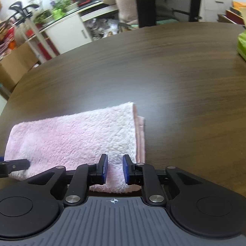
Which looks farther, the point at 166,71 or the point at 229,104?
the point at 166,71

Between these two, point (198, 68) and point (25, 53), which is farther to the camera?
point (25, 53)

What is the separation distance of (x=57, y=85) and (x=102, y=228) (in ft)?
1.205

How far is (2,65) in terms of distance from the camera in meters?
0.938

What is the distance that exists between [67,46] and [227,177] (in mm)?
1671

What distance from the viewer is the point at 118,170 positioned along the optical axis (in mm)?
144

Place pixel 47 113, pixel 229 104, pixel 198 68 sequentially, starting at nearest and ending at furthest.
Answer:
pixel 229 104, pixel 198 68, pixel 47 113

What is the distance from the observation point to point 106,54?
1.150 feet

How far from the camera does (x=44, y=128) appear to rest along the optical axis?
22.6 cm

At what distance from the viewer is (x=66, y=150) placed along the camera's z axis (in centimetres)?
17.5

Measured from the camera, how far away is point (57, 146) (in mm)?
188

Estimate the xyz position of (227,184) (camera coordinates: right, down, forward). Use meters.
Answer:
(0.128, 0.074, 0.125)

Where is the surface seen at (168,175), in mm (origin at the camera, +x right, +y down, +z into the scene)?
(30, 34, 84)

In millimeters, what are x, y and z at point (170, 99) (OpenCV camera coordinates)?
(76, -37, 215)

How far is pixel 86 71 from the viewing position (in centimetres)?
32.9

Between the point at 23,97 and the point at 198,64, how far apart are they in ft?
1.677

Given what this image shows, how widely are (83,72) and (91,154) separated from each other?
0.802ft

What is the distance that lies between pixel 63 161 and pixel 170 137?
0.144 metres

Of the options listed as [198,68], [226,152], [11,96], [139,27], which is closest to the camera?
[226,152]

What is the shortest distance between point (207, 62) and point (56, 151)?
12.62 inches

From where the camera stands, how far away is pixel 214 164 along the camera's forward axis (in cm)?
14.4

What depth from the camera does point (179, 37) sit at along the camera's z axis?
317 millimetres

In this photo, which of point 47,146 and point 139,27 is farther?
point 139,27
